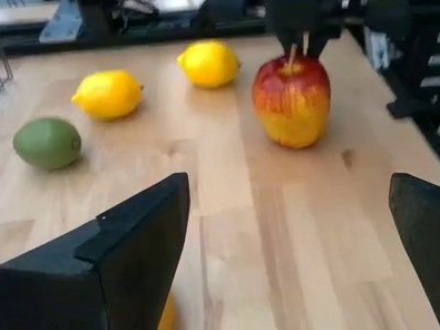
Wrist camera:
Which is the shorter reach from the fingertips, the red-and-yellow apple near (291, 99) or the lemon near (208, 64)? Looks like the red-and-yellow apple.
